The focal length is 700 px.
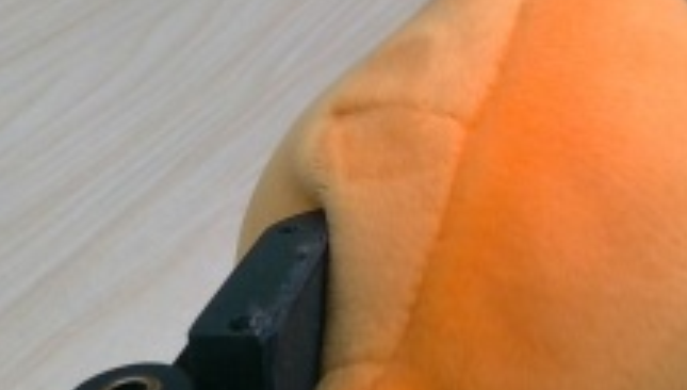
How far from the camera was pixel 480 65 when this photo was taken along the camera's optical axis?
8.4 cm

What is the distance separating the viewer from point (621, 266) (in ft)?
0.240

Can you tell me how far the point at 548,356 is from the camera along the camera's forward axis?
0.237 ft

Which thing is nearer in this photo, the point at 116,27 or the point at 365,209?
the point at 365,209

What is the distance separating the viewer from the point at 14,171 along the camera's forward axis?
0.291m

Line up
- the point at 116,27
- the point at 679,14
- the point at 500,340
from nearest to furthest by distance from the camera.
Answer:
the point at 500,340, the point at 679,14, the point at 116,27

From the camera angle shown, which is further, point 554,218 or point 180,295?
point 180,295

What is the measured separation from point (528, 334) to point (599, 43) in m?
0.046

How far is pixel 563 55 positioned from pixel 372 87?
0.024m

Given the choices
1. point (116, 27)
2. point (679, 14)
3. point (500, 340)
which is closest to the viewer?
point (500, 340)

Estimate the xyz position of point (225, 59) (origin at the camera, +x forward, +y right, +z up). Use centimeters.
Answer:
(34.4, -5.4, 6.4)

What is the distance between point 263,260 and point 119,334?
0.164 m

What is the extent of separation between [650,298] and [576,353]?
0.010 meters

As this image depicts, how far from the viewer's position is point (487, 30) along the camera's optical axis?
0.278 ft

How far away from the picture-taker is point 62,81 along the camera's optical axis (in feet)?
1.098

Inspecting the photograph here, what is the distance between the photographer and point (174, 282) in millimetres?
244

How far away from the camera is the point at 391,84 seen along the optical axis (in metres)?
0.087

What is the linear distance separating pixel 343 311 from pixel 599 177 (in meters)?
0.035

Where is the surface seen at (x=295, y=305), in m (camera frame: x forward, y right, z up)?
(0.075, -0.005, -0.012)

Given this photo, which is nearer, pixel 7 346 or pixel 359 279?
pixel 359 279

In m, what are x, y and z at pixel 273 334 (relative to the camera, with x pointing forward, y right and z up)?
(0.069, -0.006, -0.013)

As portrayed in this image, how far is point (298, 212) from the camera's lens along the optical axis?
0.313 ft

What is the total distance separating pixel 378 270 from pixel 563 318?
0.074ft
